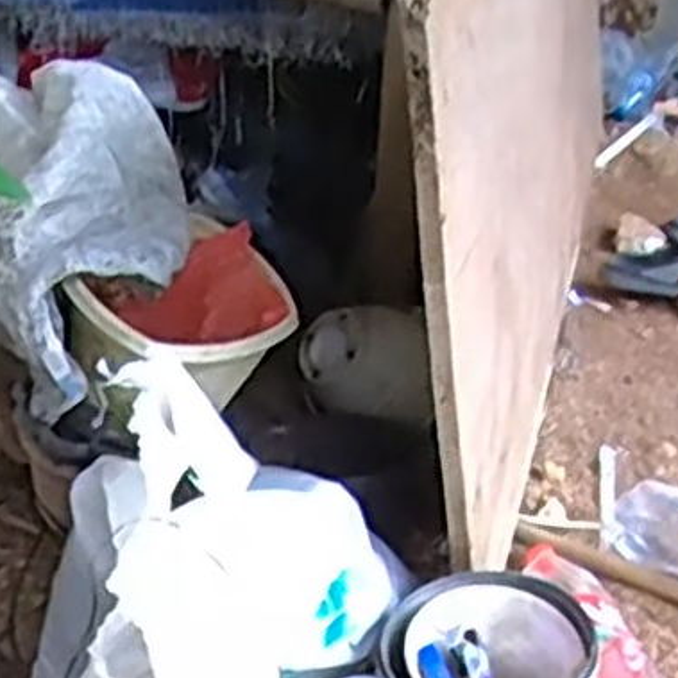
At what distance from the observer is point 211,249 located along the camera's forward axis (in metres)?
1.228

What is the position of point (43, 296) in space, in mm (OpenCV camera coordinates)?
(-265, -39, 1078)

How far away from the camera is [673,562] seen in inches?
50.72

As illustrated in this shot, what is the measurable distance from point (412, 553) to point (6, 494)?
0.470 meters

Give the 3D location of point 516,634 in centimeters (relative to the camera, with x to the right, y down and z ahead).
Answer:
(15.4, 25.6, 99.9)

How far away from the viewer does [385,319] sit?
1366 mm

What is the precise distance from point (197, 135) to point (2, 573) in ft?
2.676

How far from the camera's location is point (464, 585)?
1.009 m

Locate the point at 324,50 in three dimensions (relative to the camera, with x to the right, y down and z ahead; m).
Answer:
(-0.018, -0.386, 1.569)

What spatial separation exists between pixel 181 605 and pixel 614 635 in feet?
1.490

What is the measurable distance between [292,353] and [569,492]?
0.382 metres

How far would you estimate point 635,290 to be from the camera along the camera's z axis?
1.819m

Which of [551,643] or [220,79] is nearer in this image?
[551,643]

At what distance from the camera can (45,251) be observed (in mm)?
1081

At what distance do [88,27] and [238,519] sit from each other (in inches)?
40.59

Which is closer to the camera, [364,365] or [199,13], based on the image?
[364,365]

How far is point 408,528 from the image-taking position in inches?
53.17

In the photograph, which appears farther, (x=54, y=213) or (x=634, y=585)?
(x=634, y=585)

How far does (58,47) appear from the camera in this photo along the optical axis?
1.768 m

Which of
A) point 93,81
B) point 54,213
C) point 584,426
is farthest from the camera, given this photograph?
point 584,426

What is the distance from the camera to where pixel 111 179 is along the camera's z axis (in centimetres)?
116.2

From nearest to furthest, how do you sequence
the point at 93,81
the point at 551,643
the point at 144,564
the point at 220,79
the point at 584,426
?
1. the point at 144,564
2. the point at 551,643
3. the point at 93,81
4. the point at 584,426
5. the point at 220,79

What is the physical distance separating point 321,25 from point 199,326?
543 millimetres
